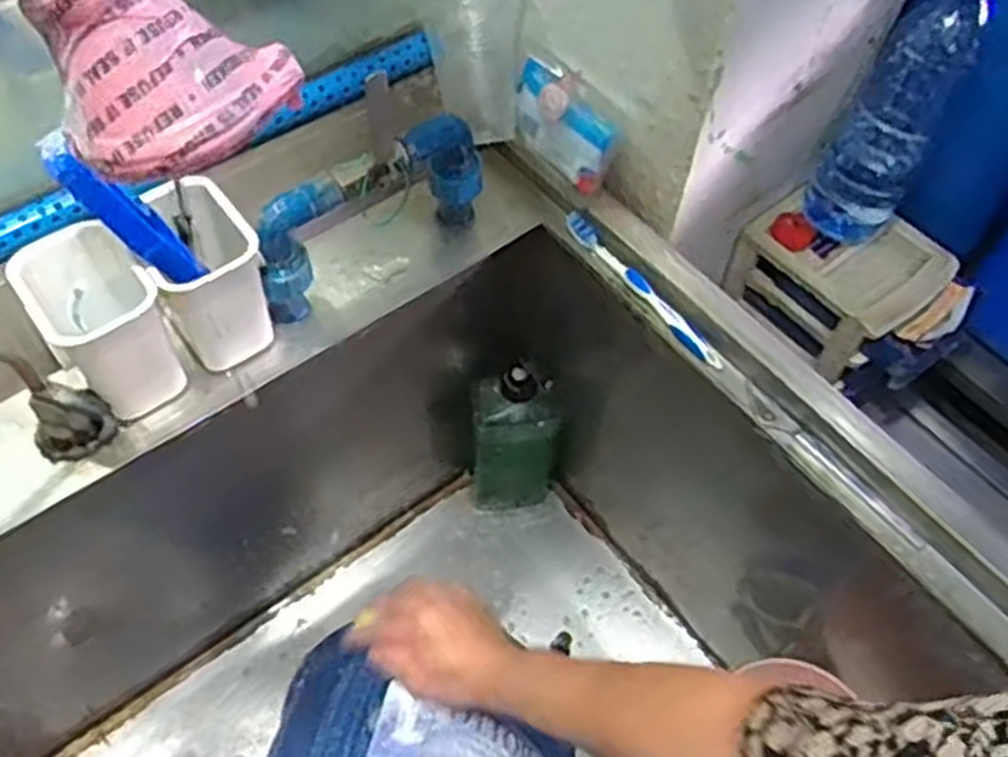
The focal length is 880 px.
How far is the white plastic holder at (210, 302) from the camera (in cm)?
64.0
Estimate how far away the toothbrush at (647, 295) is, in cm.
72.2
